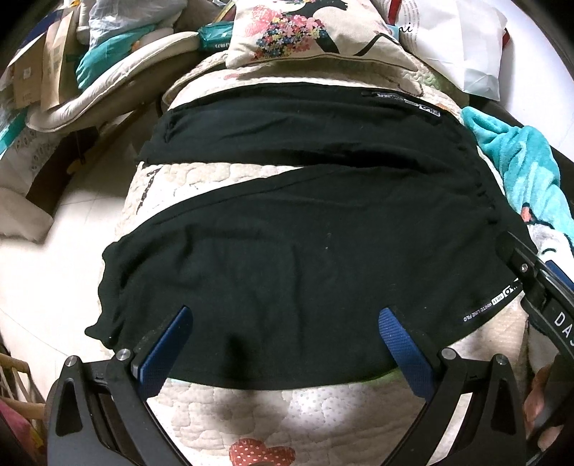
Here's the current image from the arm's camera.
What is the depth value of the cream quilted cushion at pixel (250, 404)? 12.2 cm.
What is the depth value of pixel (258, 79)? 33.0 cm.
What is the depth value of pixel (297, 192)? 20.2 cm.
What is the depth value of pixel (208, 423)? 11.2 cm.
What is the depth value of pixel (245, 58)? 29.2 cm.
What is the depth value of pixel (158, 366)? 6.8 cm.
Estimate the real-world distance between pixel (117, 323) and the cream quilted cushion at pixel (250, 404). 12.8 cm.
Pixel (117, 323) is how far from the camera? 13.8 cm.
